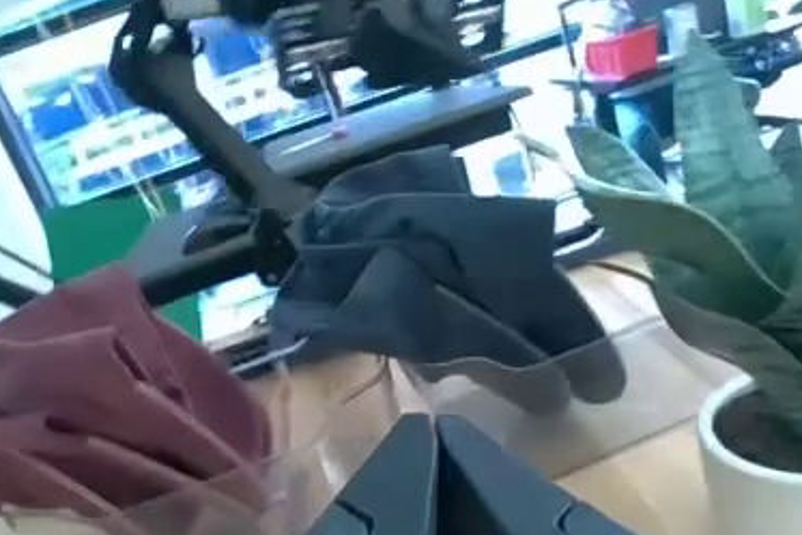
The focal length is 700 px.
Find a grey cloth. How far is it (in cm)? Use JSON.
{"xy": [428, 284], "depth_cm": 40.9}
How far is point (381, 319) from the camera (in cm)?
40.4
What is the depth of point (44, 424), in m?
0.387
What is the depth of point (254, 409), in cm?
52.9
